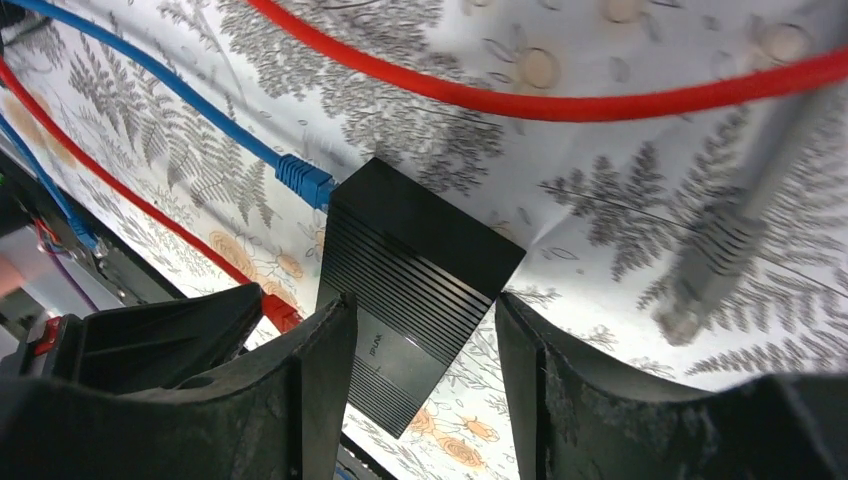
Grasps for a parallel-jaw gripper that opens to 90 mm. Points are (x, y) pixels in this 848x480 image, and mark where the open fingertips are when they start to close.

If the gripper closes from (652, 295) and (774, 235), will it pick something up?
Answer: No

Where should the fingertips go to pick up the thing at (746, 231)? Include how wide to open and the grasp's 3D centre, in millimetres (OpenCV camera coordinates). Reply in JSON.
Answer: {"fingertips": [[639, 246], [781, 293]], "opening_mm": 36, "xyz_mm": [78, 7, 119]}

